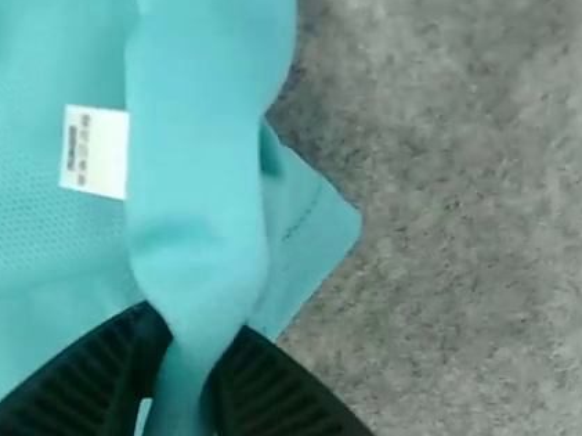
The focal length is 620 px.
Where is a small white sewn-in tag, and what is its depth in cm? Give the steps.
Position in the image: (96, 132)
Edges: (92, 192), (98, 108)
Size in pixels = √((98 − 92)² + (192 − 108)²) = 84 px
Real size ≈ 1.8 cm
Depth = focal length × real size / size in pixels = 620 × 1.8 / 84 = 13.3 cm
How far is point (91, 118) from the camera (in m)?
0.134
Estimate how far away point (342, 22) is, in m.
0.156
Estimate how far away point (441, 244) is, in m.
0.181
